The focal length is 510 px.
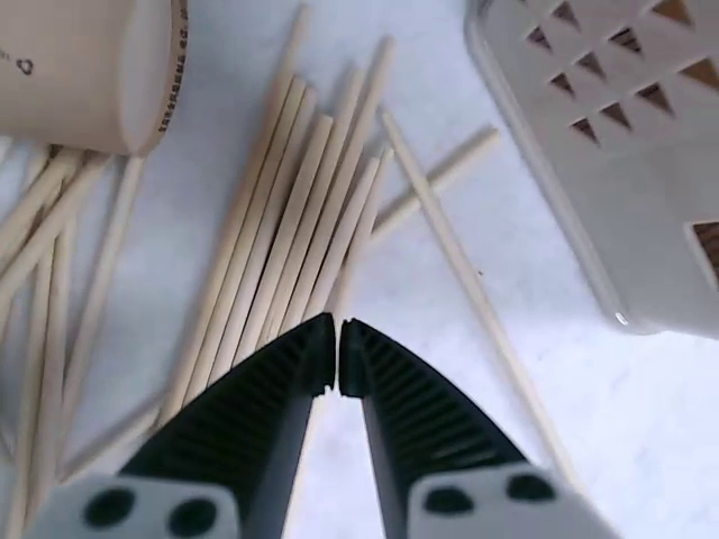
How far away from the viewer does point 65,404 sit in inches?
6.65

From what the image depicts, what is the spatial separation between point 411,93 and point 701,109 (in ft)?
0.32

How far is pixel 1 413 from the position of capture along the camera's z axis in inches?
6.60

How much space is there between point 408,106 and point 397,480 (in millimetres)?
139

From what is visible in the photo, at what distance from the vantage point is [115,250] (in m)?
0.17

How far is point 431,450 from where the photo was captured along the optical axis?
8.8cm

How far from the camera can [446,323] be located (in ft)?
0.61

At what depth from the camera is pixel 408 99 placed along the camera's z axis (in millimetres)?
185

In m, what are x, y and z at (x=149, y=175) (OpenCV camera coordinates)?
(-0.076, -0.032, 0.173)

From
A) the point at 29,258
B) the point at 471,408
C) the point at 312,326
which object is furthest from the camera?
the point at 29,258

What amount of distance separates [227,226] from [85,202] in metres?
0.05

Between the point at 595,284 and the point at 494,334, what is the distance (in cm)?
4.4

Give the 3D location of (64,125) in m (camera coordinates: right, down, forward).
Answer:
(-0.076, -0.036, 0.126)

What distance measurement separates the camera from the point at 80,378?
17.0cm

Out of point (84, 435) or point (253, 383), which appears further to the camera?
point (84, 435)

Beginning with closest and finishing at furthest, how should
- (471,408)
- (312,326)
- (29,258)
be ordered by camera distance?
(471,408) < (312,326) < (29,258)

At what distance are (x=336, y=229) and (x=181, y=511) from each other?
123mm

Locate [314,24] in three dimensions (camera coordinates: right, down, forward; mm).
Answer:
(-20, -87, 180)

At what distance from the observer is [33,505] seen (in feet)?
0.55

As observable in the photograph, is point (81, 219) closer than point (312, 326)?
No

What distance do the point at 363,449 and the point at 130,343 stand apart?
8.9 cm

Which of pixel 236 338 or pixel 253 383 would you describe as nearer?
pixel 253 383

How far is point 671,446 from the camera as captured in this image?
0.655ft
